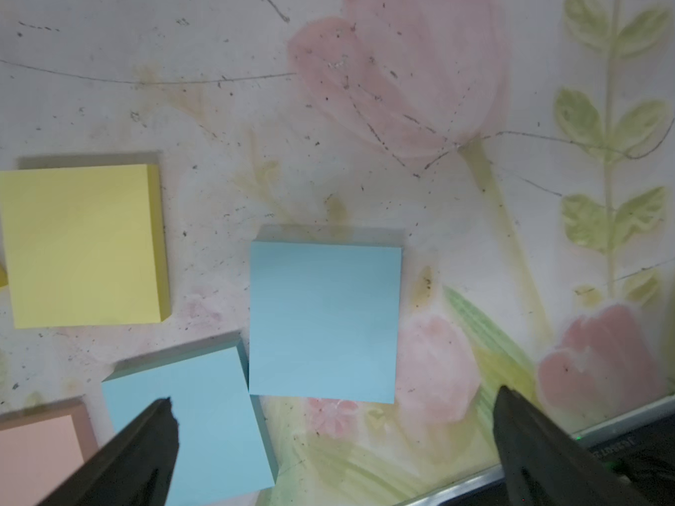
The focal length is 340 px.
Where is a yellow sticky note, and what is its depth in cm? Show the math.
Position in the image: (84, 245)
Endpoints: (5, 252), (164, 240)
Apparent size = √((164 - 5)² + (252 - 240)²) = 159 px
Physical size ≈ 8.1 cm
Depth = focal length × physical size / apparent size = 340 × 8.1 / 159 = 17.3 cm
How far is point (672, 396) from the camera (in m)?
0.199
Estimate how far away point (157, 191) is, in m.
0.176
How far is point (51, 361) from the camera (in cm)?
19.1
